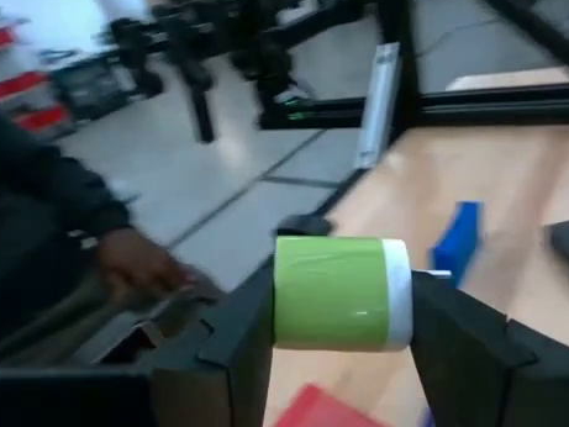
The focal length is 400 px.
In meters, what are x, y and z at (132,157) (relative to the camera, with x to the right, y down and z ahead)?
(-1.449, -0.536, 3.886)

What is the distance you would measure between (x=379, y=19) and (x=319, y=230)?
0.269 metres

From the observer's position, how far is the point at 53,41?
4732mm

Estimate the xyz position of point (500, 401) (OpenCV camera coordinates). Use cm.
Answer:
(3.3, 2.9, 5.9)

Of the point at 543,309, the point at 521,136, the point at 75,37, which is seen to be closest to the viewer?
the point at 543,309

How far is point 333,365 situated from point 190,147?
353.8cm

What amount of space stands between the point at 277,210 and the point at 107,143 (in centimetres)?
317.5

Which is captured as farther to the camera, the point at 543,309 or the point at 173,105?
the point at 173,105

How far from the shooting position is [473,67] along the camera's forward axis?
2.786m

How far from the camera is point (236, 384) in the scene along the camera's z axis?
0.064 meters

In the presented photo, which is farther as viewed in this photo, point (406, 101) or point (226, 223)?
point (226, 223)

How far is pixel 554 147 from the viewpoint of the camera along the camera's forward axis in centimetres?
37.1

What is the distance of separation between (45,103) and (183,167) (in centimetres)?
260.4

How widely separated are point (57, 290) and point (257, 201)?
1.728 metres

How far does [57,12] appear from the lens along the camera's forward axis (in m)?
4.696

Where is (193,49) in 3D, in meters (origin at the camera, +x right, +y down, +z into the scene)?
(-0.110, -0.197, 0.488)

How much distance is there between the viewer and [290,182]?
243.6 centimetres

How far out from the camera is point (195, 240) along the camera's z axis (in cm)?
218.5

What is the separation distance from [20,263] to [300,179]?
6.277ft

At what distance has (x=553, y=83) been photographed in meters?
0.441

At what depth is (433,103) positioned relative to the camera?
0.511 metres

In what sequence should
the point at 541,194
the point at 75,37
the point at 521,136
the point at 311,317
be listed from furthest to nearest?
the point at 75,37
the point at 521,136
the point at 541,194
the point at 311,317

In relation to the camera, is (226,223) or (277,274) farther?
(226,223)
